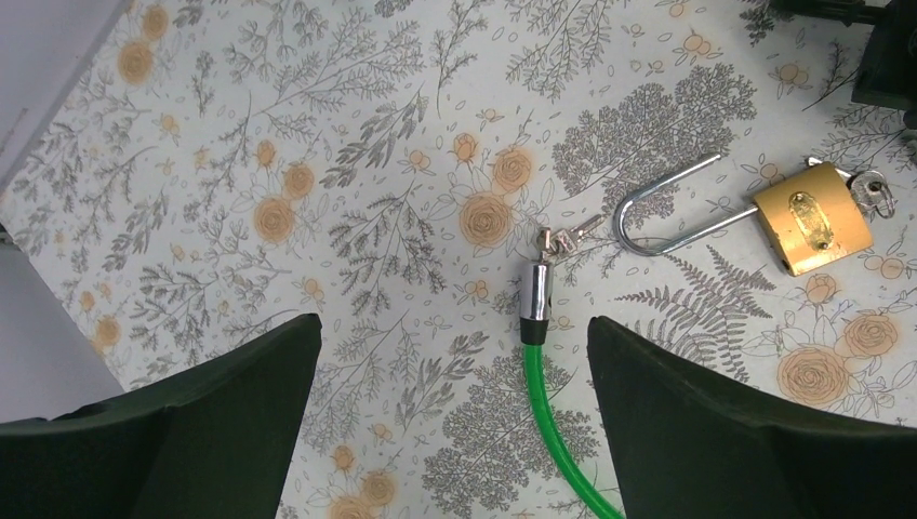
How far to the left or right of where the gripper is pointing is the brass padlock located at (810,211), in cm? Estimate: 21.1 centimeters to the right.
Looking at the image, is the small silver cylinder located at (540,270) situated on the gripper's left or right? Right, judging by the image.
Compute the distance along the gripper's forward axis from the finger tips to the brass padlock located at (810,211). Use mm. It's 120 millimeters.
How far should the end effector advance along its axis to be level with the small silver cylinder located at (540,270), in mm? About 119 millimeters along the axis.
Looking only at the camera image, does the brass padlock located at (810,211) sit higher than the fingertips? Yes.
